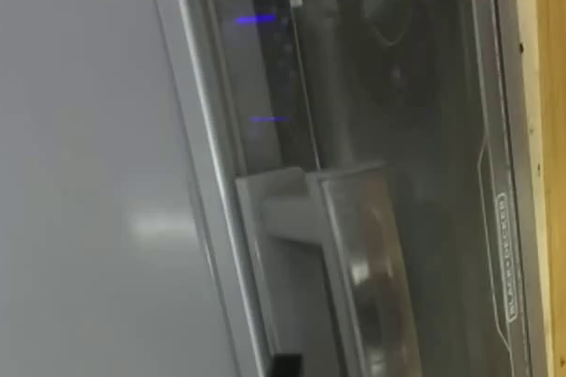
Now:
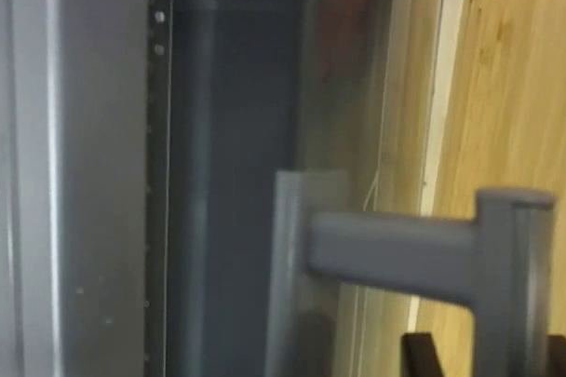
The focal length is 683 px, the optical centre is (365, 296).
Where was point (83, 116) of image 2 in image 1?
[235, 150]
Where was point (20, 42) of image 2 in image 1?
[189, 112]
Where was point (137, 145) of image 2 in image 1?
[274, 161]
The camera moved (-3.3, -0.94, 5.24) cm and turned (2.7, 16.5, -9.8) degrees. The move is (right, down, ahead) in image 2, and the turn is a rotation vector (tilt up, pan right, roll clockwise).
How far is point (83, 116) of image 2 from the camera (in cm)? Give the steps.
In image 1: (235, 150)
Lens distortion: small
With the camera's turn undone = (235, 150) rotated by (-2.7, -16.5, 9.8) degrees = (44, 131)
Shift in x = 44 - 83 = -39 px
Pixels from centre = 44 - 365 = -321 px
Depth = (focal length · move right - pixels from centre · move ahead) / shift = (683 · (-3.3) - (-321) · 5.24) / (-39) = (-2253.9 - (-1682.04)) / (-39) = -571.86 / (-39) = 14.7 cm
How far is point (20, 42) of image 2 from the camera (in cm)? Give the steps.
In image 1: (189, 112)
Lens distortion: small
With the camera's turn undone = (189, 112) rotated by (-2.7, -16.5, 9.8) degrees = (-2, 78)
Shift in y = 78 - 42 = 36 px
Pixels from centre = 78 - 296 = -218 px
Depth = (focal length · move down - pixels from centre · move ahead) / shift = (683 · (-0.94) - (-218) · 5.24) / 36 = (-642.02 - (-1142.32)) / 36 = 500.3 / 36 = 13.9 cm
